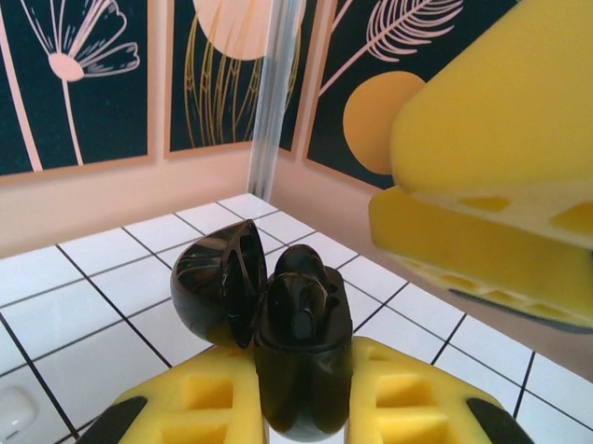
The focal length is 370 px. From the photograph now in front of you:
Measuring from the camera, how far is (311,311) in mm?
69

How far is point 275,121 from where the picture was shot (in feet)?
2.577

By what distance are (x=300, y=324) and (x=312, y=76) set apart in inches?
28.36

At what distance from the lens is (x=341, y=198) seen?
750mm

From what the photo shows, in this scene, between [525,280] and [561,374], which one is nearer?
[525,280]

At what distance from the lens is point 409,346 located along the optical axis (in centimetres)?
48.8

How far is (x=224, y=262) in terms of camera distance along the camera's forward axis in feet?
0.234

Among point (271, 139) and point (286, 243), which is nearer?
point (286, 243)

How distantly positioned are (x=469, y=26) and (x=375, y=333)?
46.4 cm

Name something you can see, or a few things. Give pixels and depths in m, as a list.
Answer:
- black charging case (302, 371): 0.066 m
- black earbud (302, 264): 0.081 m

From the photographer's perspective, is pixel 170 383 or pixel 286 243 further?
pixel 286 243

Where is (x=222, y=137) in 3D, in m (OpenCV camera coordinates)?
(-0.146, -0.168, 0.734)

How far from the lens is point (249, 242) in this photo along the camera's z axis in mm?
90

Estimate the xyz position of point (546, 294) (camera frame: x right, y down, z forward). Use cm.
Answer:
(5.9, 1.7, 8.6)

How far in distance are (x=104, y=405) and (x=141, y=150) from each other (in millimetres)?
398

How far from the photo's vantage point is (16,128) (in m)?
0.456

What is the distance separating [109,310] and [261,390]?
44.4 centimetres

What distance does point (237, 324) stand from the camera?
0.070 metres
